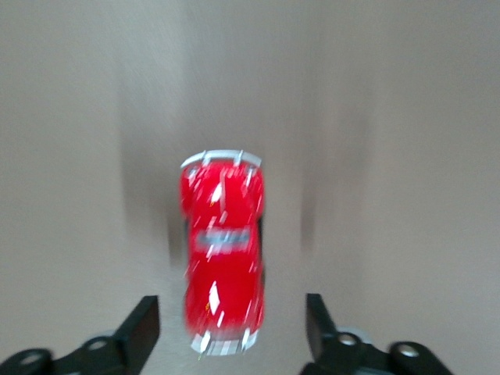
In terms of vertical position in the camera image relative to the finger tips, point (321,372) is further down.
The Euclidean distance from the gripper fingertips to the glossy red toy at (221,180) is 0.070 m.
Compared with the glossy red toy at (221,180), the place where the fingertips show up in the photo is lower.
